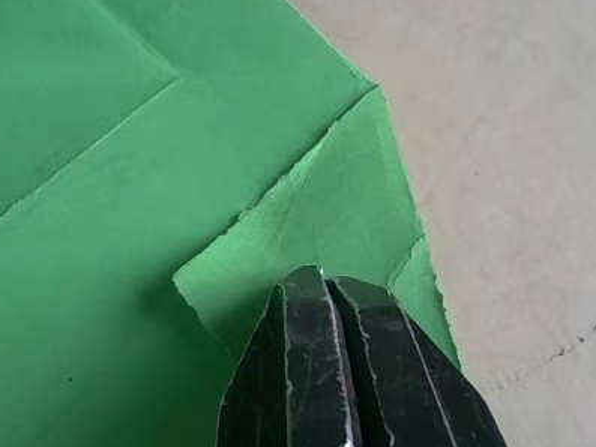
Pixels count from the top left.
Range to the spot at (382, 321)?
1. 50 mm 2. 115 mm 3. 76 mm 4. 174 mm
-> 3. 76 mm
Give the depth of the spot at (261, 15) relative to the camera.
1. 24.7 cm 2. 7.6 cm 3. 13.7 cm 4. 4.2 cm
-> 3. 13.7 cm
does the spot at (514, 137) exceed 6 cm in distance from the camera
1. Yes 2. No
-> 1. Yes
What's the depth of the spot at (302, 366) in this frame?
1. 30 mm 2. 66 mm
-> 2. 66 mm
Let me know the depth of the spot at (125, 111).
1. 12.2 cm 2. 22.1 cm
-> 1. 12.2 cm
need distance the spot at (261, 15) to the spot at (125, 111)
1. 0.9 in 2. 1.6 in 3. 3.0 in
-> 2. 1.6 in
